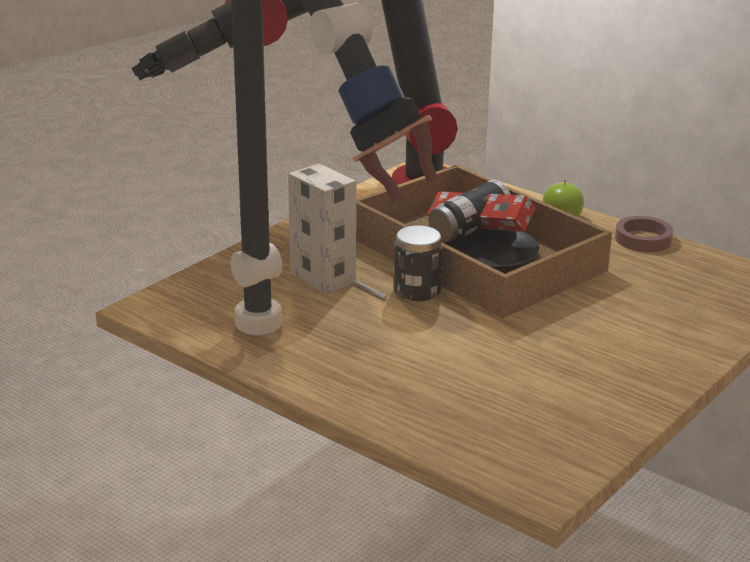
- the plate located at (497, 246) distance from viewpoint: 2.31 m
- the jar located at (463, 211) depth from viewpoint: 2.26 m
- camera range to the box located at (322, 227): 2.11 m
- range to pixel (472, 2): 6.32 m
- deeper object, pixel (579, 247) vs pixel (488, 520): Pixel (488, 520)
